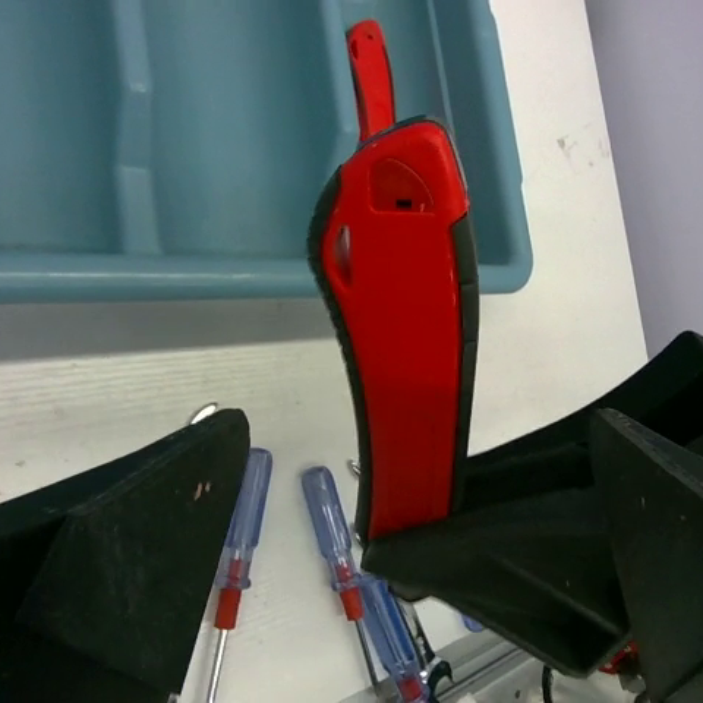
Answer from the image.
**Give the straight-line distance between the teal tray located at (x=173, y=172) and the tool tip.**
The gap is 277 millimeters.

